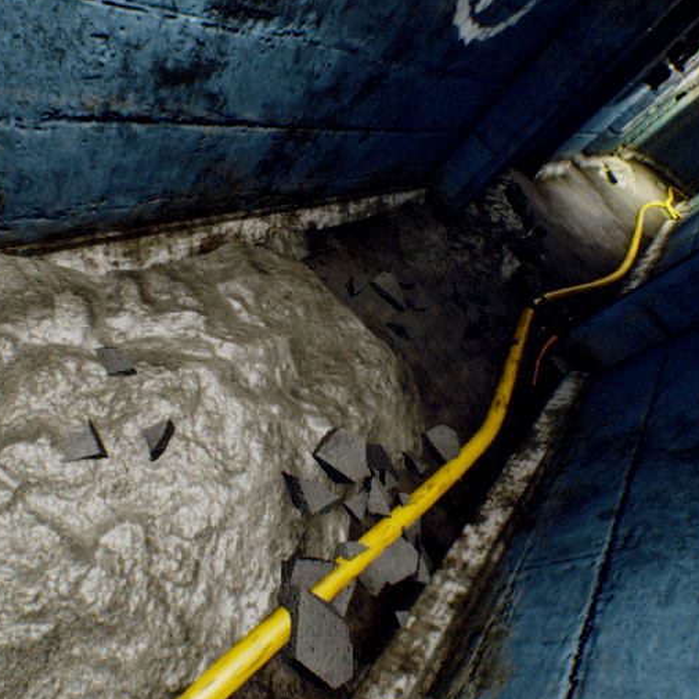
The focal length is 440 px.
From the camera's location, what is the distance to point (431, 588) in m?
1.62

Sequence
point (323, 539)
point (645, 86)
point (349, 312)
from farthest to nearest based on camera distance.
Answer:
1. point (645, 86)
2. point (349, 312)
3. point (323, 539)

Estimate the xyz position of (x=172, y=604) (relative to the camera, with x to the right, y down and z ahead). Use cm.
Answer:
(-45, 63, 113)

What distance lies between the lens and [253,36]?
1.16 metres

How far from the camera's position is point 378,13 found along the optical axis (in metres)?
1.40

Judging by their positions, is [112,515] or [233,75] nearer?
[112,515]

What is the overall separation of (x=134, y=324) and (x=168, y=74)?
0.78 meters

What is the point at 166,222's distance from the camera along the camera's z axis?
161cm

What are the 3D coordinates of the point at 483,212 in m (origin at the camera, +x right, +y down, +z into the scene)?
(1.10, -1.15, 3.70)

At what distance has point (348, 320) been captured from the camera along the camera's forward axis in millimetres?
2015

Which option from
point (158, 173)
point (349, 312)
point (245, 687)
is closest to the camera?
point (245, 687)

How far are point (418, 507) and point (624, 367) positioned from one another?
171 centimetres

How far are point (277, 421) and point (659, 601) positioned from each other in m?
1.07

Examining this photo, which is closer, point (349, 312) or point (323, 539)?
point (323, 539)

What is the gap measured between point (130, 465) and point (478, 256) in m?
2.76

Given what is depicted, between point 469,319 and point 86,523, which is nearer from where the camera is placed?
point 86,523

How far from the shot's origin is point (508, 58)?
7.60 feet

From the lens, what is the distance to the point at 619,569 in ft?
4.10

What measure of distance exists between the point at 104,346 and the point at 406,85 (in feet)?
5.36

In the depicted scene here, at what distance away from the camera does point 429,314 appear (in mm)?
2613

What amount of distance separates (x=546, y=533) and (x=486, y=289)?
1771mm

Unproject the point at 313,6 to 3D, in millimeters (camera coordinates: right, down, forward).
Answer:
(-106, -994, 1201)

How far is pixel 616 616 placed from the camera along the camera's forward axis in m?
1.12
